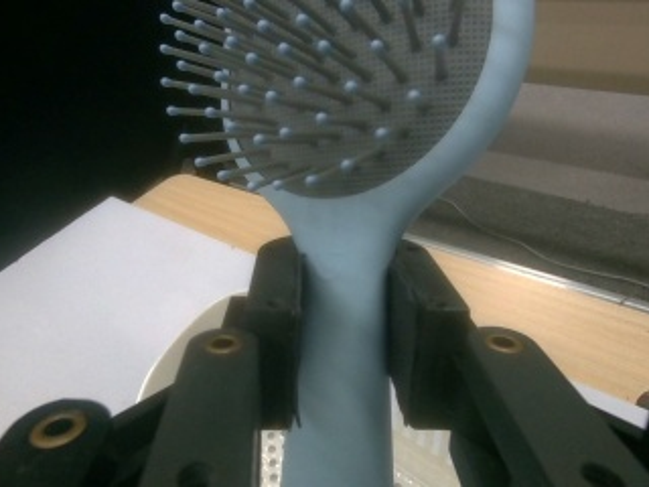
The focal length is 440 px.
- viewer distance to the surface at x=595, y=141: 1.75 metres
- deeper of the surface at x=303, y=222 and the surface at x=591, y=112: the surface at x=591, y=112
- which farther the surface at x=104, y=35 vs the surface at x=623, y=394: the surface at x=104, y=35
